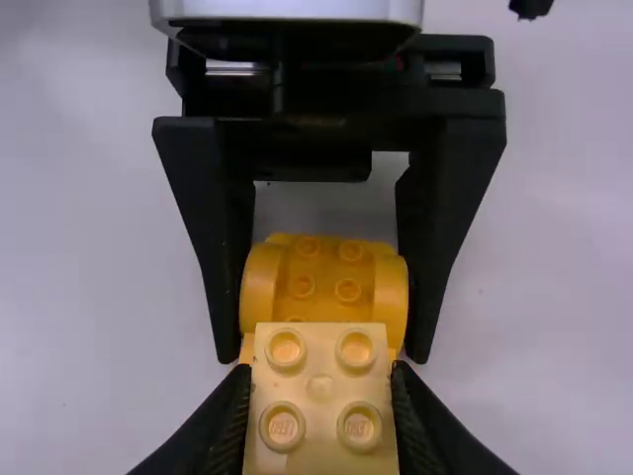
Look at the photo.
How far does the pale yellow brick seen at (321, 388) lie from the point of view of this shot?
A: 0.05 m
B: 0.22 m
C: 0.09 m
D: 0.14 m
Answer: C
Which is further off, the surface at (96, 410) or the surface at (104, 128)?
A: the surface at (104, 128)
B: the surface at (96, 410)
Answer: A
If you measured from the camera, would the surface at (206, 148) or the surface at (29, 388) be closer?
A: the surface at (29, 388)
B: the surface at (206, 148)
Answer: B
Estimate the camera's range to the surface at (599, 183).
A: 0.09 m
B: 0.19 m
C: 0.41 m
Answer: B
If you measured straight from the surface at (206, 148) to the pale yellow brick seen at (321, 388) with a ruler, what would you get?
A: 0.07 m
B: 0.12 m
C: 0.03 m
D: 0.04 m
Answer: A
i need the depth for the surface at (262, 413)
A: 0.17 m
B: 0.08 m
Answer: B
what is distance of the surface at (26, 290) to the camera
A: 0.08 m
B: 0.16 m
Answer: B
